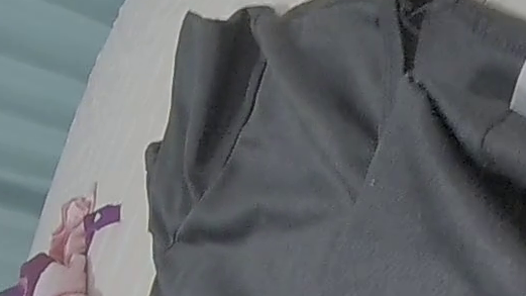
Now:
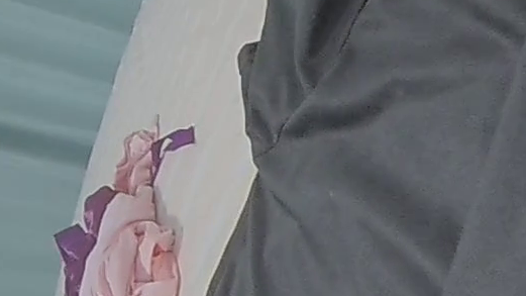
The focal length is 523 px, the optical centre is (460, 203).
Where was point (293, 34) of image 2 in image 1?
[186, 142]
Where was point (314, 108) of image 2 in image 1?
[196, 221]
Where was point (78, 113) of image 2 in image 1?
[38, 163]
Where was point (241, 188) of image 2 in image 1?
[147, 281]
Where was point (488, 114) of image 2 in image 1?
[322, 259]
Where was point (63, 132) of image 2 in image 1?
[23, 181]
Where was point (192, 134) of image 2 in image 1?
[118, 213]
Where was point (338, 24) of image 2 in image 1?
[223, 138]
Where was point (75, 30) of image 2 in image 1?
[35, 78]
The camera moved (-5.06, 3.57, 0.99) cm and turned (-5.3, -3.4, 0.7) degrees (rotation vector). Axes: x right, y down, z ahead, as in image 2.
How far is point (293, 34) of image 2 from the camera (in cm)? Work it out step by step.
In image 1: (186, 142)
Lens distortion: too large to triangulate
Depth by eye ≈ 28.5 cm
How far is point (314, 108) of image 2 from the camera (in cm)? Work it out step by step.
In image 1: (196, 221)
Lens distortion: too large to triangulate
Depth by eye ≈ 26.6 cm
